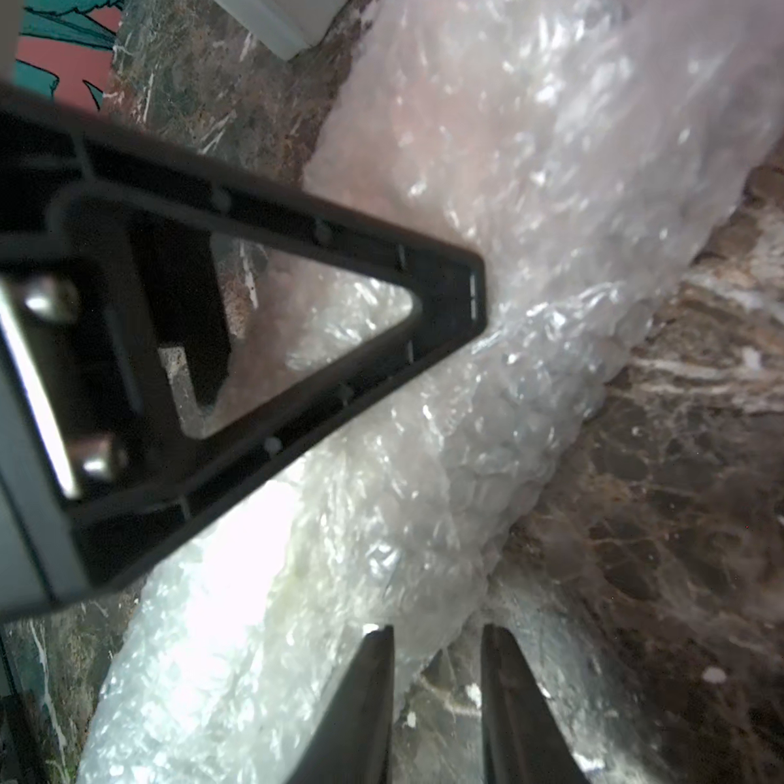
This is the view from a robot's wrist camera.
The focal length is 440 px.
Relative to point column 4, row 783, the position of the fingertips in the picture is higher.
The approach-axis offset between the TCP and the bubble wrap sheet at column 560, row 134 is 0.032m.
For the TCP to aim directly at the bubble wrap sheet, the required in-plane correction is 0.024m right and 0.093m up.
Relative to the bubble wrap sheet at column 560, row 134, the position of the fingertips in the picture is lower.
